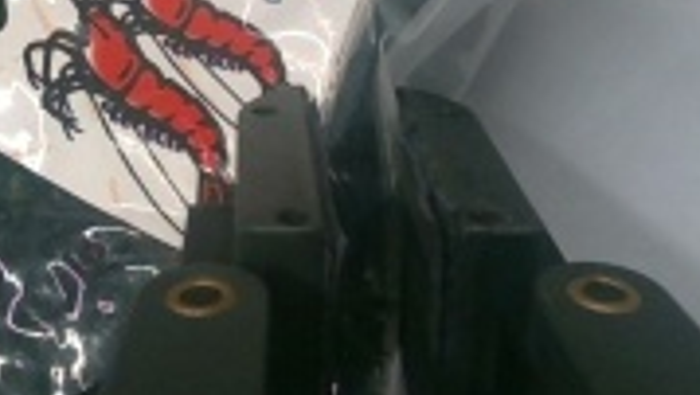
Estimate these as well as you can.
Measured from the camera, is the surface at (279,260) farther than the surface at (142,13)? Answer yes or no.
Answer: no
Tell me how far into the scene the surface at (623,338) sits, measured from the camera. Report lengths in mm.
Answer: 66 millimetres
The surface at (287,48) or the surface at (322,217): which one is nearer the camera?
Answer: the surface at (322,217)
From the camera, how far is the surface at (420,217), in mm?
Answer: 83 millimetres
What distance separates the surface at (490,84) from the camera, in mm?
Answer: 140 millimetres
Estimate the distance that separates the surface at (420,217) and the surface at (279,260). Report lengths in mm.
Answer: 15 millimetres
